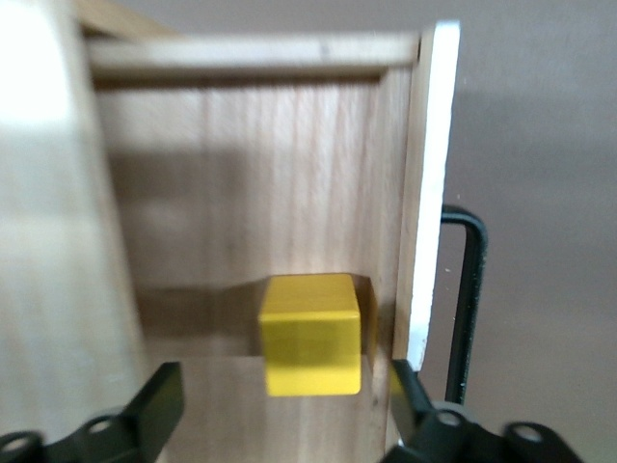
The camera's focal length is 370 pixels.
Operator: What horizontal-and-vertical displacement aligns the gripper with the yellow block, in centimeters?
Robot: right: 1.0 centimetres and up: 1.6 centimetres
